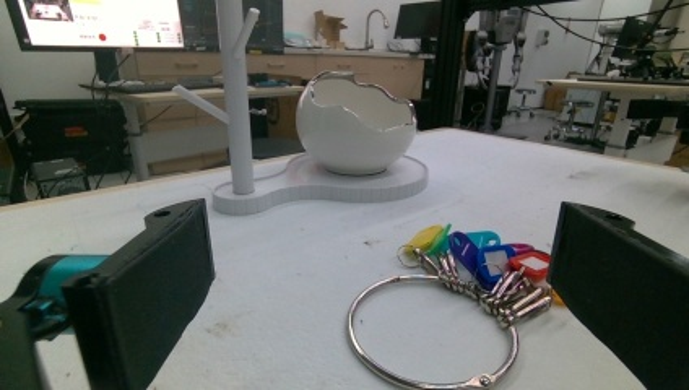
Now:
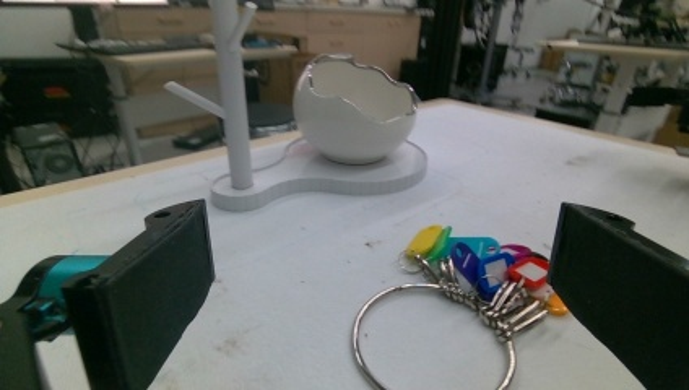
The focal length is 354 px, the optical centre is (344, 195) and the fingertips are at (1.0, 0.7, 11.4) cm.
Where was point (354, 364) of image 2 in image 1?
[348, 346]
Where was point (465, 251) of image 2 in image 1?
[464, 240]
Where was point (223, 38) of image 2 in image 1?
[228, 45]
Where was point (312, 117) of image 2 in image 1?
[314, 129]
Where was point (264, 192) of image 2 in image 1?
[264, 196]
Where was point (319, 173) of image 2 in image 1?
[320, 181]
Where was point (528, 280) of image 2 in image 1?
[530, 268]
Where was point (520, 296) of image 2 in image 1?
[523, 286]
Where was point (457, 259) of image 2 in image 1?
[456, 247]
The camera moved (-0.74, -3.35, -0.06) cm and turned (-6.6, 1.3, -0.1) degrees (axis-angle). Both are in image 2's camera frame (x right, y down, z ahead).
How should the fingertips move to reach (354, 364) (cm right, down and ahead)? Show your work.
Same point in image 1: (348, 346)
Lens distortion: small
Without the rotation = (348, 346) rotated by (6.6, -1.3, 0.1) degrees = (340, 300)
Disparity in y = 300 - 364 = -64 px
Pixels from centre = 300 - 195 = 105 px
Depth = (focal length · move down - pixels from centre · move ahead) / disparity = (354 · (-3.35) - 105 · (-0.06)) / (-64) = (-1185.9 - (-6.3)) / (-64) = -1179.6 / (-64) = 18.4 cm
Right of the camera = (x - centre x) · depth / focal length = (354 - 344) · 18.4 / 354 = 0.5 cm
Down from the camera = (y - centre y) · depth / focal length = (364 - 195) · 18.4 / 354 = 8.8 cm
Offset = (right, down, depth) - fingertips = (0.5, 8.8, 18.4) - (1.0, 0.7, 11.4) = (-0.5, 8.1, 7.0) cm
Between the fingers? no
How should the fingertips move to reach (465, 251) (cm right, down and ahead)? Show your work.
Same point in image 1: (464, 240)
Lens distortion: small
Without the rotation = (464, 240) rotated by (6.6, -1.3, 0.1) degrees = (454, 199)
Disparity in y = 199 - 251 = -52 px
Pixels from centre = 199 - 195 = 4 px
Depth = (focal length · move down - pixels from centre · move ahead) / disparity = (354 · (-3.35) - 4 · (-0.06)) / (-52) = (-1185.9 - (-0.24)) / (-52) = -1185.66 / (-52) = 22.8 cm
Right of the camera = (x - centre x) · depth / focal length = (465 - 344) · 22.8 / 354 = 7.8 cm
Down from the camera = (y - centre y) · depth / focal length = (251 - 195) · 22.8 / 354 = 3.6 cm
Offset = (right, down, depth) - fingertips = (7.8, 3.6, 22.8) - (1.0, 0.7, 11.4) = (6.8, 2.9, 11.4) cm
Between the fingers? no
